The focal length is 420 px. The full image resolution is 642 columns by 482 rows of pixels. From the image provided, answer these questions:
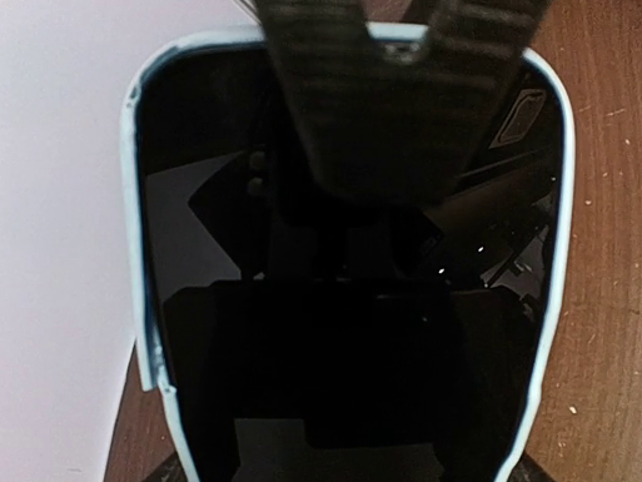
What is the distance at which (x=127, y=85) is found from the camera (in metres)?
0.58

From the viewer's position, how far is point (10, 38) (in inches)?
17.18

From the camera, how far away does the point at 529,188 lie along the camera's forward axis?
6.4 centimetres

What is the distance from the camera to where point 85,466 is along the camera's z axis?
497mm

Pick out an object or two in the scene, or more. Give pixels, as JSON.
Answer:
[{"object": "phone case", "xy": [138, 323]}]

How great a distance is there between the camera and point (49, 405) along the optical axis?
1.551 ft

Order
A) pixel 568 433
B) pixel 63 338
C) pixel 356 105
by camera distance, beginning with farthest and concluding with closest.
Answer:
1. pixel 63 338
2. pixel 568 433
3. pixel 356 105

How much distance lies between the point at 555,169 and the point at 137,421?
0.57 m

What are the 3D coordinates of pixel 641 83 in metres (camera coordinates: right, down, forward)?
(0.270, -0.139, 0.270)

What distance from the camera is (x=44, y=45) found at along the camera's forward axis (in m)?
0.48

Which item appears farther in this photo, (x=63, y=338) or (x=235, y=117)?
(x=63, y=338)

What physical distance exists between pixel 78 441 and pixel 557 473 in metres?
0.60

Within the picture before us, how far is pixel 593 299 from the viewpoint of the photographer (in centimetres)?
24.0

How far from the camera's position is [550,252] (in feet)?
0.22

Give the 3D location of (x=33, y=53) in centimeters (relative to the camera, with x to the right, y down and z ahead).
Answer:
(-41.0, -26.9, 46.5)

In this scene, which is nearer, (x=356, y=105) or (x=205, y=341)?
(x=356, y=105)

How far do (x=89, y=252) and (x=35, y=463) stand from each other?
12.46 inches

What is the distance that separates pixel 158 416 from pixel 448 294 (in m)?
0.50
